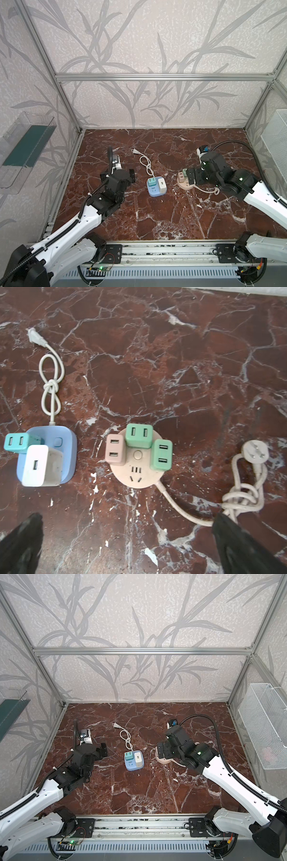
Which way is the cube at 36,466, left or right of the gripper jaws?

Left.

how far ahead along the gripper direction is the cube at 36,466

5.3in.

